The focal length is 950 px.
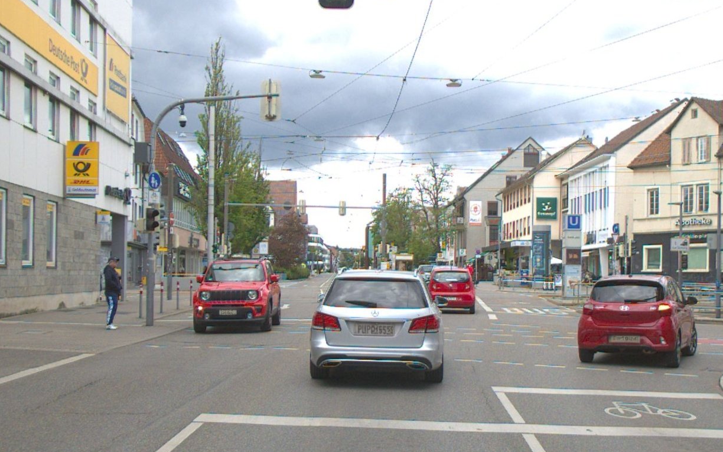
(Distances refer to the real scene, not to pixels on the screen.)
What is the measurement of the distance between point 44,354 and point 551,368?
8.72 metres

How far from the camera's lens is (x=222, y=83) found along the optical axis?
7613cm

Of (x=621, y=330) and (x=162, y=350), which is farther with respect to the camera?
(x=162, y=350)

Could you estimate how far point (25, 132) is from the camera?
89.0 ft

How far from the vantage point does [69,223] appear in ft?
103

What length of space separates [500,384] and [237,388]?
355 cm

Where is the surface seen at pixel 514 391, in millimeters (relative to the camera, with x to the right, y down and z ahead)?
(1996, 2052, 12295)

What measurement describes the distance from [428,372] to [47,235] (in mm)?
19997

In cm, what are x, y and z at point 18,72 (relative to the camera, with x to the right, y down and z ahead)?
(-923, -391, 2611)

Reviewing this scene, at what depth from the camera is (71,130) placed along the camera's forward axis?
31.7 m

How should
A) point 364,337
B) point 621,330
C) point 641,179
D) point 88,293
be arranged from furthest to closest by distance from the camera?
point 641,179, point 88,293, point 621,330, point 364,337

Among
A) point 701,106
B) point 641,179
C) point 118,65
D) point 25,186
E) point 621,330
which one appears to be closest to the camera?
point 621,330

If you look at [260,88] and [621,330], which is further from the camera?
[260,88]

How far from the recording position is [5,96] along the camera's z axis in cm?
2587

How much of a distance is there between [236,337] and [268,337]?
0.77 meters

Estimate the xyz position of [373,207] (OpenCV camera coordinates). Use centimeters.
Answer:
(89, -131, 6893)

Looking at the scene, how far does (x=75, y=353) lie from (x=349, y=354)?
23.5 ft

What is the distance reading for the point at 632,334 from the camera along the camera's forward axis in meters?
15.6

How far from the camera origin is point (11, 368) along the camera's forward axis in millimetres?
14391

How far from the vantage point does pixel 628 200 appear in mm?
74452

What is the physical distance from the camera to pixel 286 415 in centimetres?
999

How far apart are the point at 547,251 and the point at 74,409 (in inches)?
2628

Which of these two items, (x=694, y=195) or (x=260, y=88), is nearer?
(x=260, y=88)
